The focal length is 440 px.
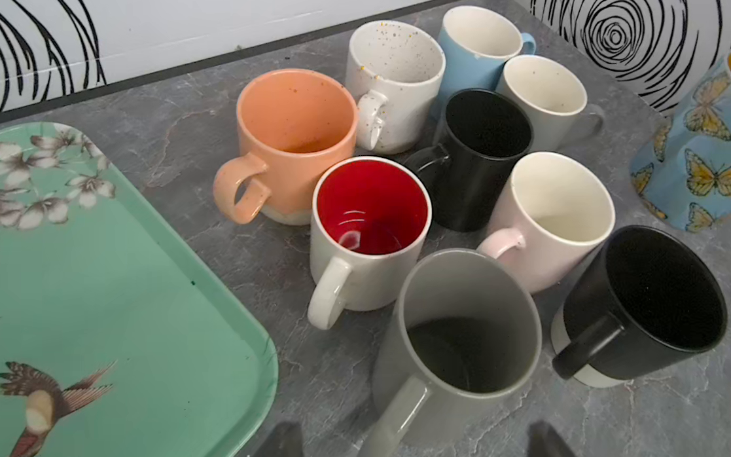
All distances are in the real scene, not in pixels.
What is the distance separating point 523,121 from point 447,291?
0.546 feet

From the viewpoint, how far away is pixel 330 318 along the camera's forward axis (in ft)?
0.989

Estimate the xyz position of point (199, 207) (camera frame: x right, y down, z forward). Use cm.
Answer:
(-13.7, -1.9, 38.7)

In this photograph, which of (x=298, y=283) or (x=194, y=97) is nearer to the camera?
(x=298, y=283)

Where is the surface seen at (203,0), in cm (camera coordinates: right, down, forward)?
(-17.0, -23.0, 47.5)

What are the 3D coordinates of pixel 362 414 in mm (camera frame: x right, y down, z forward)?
(0, 117, 315)

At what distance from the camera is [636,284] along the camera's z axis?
0.324 m

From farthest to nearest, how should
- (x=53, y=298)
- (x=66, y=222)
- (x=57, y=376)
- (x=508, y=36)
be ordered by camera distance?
(x=508, y=36), (x=66, y=222), (x=53, y=298), (x=57, y=376)

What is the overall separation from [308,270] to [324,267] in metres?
0.053

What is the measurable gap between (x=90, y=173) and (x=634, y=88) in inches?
27.77

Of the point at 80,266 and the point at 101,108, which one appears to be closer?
the point at 80,266

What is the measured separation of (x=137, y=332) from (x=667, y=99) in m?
0.703

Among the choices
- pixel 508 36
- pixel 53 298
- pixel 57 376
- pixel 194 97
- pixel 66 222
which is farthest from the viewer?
pixel 194 97

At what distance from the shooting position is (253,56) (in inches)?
19.71

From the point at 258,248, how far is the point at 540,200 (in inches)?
9.14

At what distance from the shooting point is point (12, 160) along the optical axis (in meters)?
0.383

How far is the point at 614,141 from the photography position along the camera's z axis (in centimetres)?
50.9

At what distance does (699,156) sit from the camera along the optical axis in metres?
0.335

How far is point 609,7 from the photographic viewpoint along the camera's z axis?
1.992ft

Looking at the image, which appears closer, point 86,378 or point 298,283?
point 86,378

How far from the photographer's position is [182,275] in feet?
1.146

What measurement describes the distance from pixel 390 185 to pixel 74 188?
0.252 m

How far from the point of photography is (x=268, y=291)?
35.4cm
